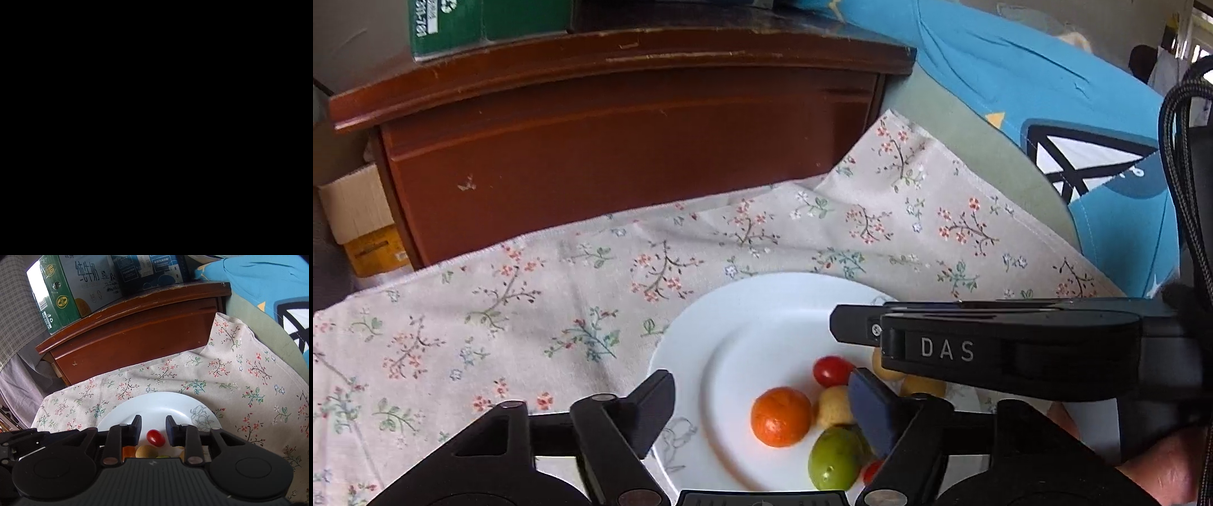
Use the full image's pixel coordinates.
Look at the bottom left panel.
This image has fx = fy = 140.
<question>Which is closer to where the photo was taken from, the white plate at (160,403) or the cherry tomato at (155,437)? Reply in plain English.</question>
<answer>Of the white plate at (160,403) and the cherry tomato at (155,437), the lower depth value goes to the cherry tomato.</answer>
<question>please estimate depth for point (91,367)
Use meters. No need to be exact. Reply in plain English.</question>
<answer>The camera is separated from point (91,367) by 0.35 meters.</answer>
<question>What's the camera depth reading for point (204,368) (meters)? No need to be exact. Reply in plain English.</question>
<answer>The z-distance from the camera to point (204,368) is 0.28 meters.</answer>
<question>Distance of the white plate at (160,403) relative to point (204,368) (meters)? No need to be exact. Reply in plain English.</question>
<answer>A straight line from point (204,368) to the white plate at (160,403) would be 0.12 meters long.</answer>
